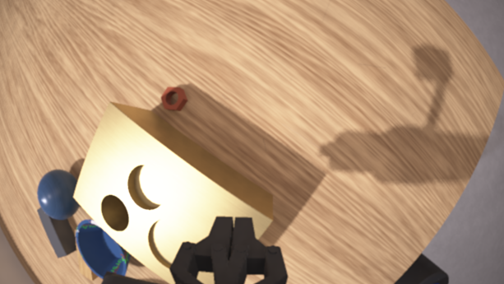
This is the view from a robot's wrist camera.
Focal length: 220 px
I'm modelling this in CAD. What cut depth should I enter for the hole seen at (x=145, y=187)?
1.1 centimeters
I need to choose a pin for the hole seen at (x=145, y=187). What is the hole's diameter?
4.0 centimeters
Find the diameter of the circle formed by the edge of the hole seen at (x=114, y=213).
3.8 centimeters
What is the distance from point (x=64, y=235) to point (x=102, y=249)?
8.5 centimeters
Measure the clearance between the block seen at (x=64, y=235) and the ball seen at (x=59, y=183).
2.3 centimeters
